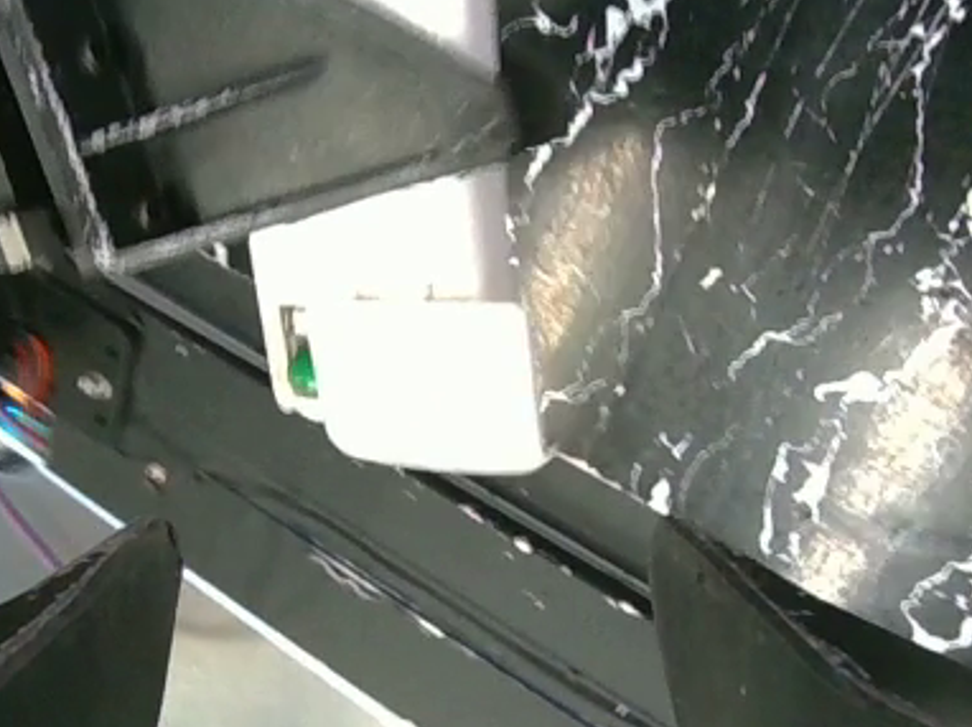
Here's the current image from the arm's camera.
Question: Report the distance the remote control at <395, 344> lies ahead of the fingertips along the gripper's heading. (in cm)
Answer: 5.2 cm

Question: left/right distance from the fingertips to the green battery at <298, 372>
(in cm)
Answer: 2.6 cm left

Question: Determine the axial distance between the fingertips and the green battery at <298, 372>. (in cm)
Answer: 6.2 cm

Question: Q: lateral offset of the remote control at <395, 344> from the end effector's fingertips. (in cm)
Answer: 0.5 cm left

